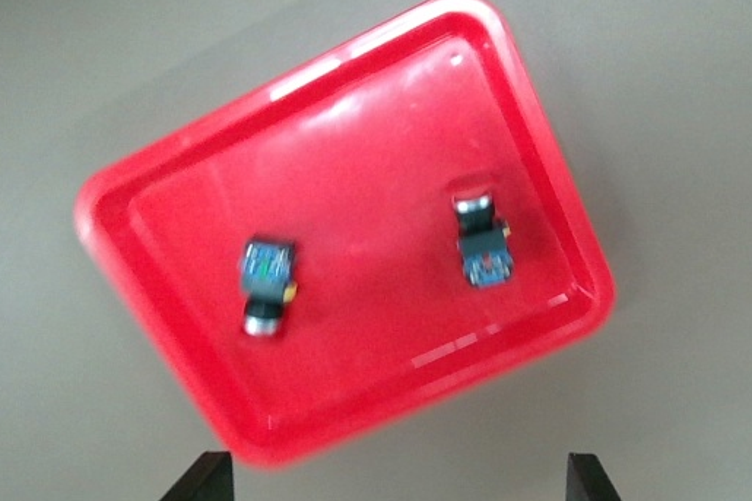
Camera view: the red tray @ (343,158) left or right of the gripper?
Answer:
From what I can see, left.
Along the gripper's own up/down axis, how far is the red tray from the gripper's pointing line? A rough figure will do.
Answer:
The red tray is 11 cm up.
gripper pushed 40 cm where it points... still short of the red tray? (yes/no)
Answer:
No
